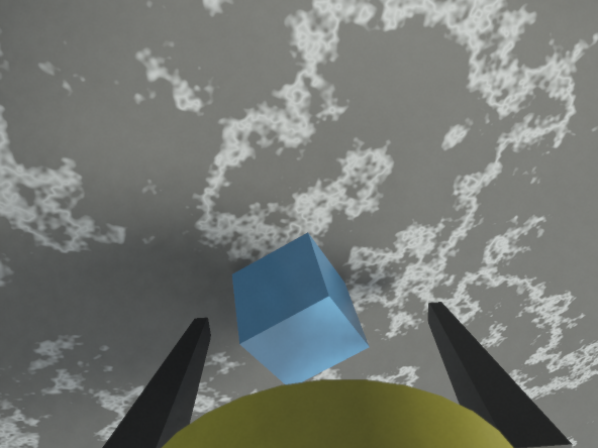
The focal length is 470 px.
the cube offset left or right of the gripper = Left: 0.7 centimetres.
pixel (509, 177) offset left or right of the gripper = Right: 6.3 centimetres.
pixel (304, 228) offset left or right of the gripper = Left: 0.4 centimetres.
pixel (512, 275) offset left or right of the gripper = Right: 7.7 centimetres.
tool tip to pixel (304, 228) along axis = 0.5 centimetres.
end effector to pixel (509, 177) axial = 1.5 centimetres.
